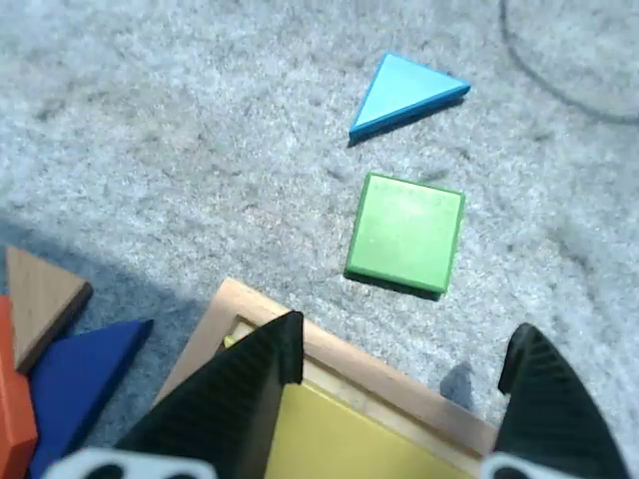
[request] If I drew a straight line from point 361,213 to the cyan triangle at 403,92, how long would it be?
1: 9.5 centimetres
2: 19.3 centimetres
3: 39.3 centimetres
4: 4.6 centimetres
[reply] 4
[request] Give me the range from the camera to the green square at 403,233.
1: 10.4 centimetres
2: 7.1 centimetres
3: 15.3 centimetres
[reply] 3
[request] What's the distance to the cyan triangle at 403,92 from the camera position?
1: 7.4 centimetres
2: 3.4 centimetres
3: 16.1 centimetres
4: 1.5 centimetres
[reply] 3
[request] What's the distance to point 243,106 from the camera position?
1: 81.0 centimetres
2: 17.2 centimetres
3: 8.0 centimetres
4: 37.4 centimetres
[reply] 2
